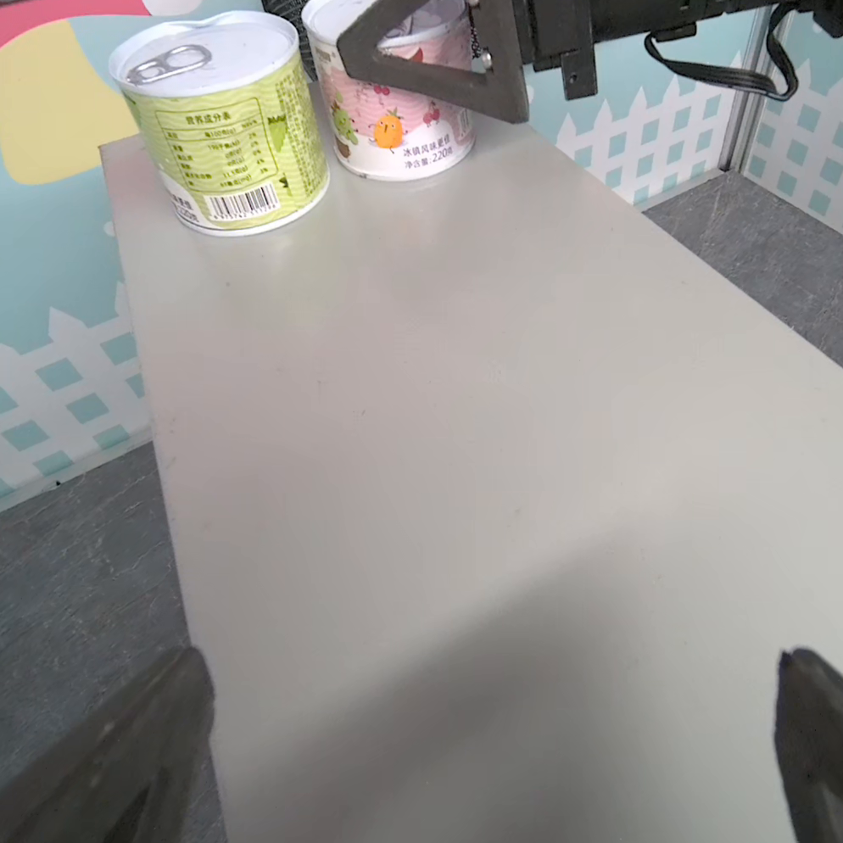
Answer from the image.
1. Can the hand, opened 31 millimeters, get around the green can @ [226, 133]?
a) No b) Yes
a
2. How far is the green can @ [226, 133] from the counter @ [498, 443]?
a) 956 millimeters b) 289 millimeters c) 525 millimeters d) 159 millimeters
d
